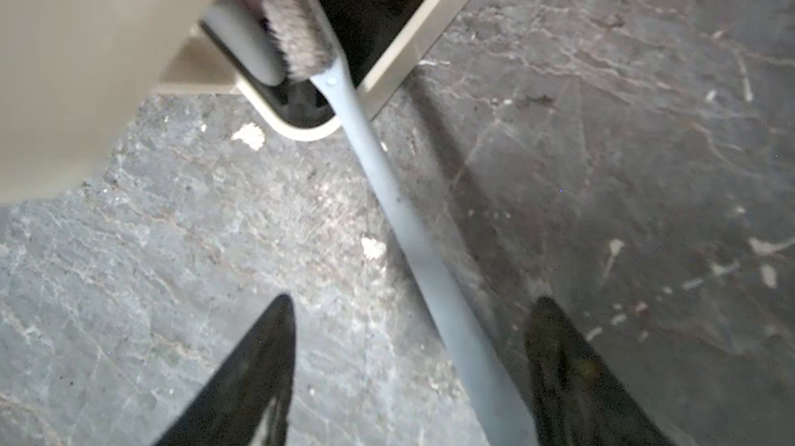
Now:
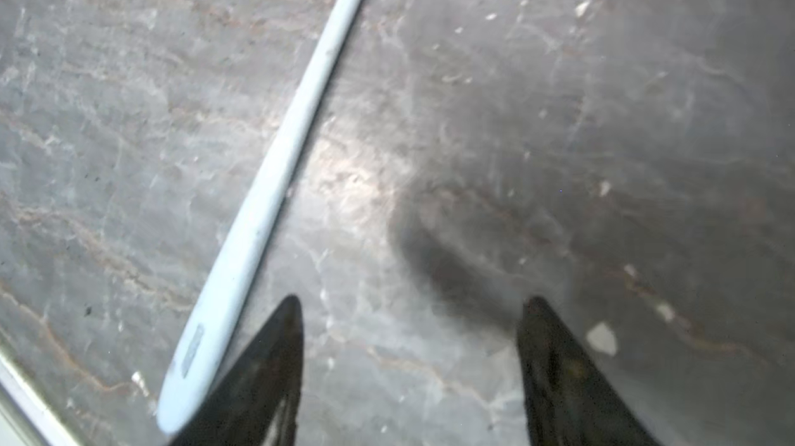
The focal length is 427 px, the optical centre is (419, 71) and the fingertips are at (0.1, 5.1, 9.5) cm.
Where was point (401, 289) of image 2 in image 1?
out of view
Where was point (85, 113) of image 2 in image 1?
[68, 312]
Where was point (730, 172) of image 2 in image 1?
out of view
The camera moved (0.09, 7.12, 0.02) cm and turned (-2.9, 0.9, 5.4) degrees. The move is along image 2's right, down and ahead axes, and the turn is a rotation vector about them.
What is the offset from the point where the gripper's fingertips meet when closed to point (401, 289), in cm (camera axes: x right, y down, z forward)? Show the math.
In image 1: out of view, so can't triangulate
Depth by eye ≈ 12.5 cm
Right of the camera ≈ -0.5 cm
Down from the camera ≈ 6.0 cm
Offset = (right, down, depth) - fingertips = (-0.5, 6.0, 12.5) - (0.1, 5.1, 9.5) = (-0.6, 0.9, 3.0) cm
If I closed now, would that point be between the fingertips? no
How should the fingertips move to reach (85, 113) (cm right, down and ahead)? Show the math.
In image 1: (68, 312)
Lens distortion: small
With the camera's turn undone = (68, 312) rotated by (2.9, -0.9, -5.4) degrees = (90, 318)
Disparity in y = 318 - 113 = 205 px
Pixels from centre = 318 - 71 = 247 px
Depth = (focal length * move down - pixels from centre * move ahead) / disparity = (427 * 7.12 - 247 * 0.02) / 205 = (3040.24 - 4.94) / 205 = 3035.3 / 205 = 14.8 cm
Right of the camera = (x - centre x) * depth / focal length = (85 - 419) * 14.8 / 427 = -11.6 cm
Down from the camera = (y - centre y) * depth / focal length = (113 - 71) * 14.8 / 427 = 1.5 cm
Offset = (right, down, depth) - fingertips = (-11.6, 1.5, 14.8) - (0.1, 5.1, 9.5) = (-11.7, -3.6, 5.3) cm
If I closed now, would that point be between the fingertips? no
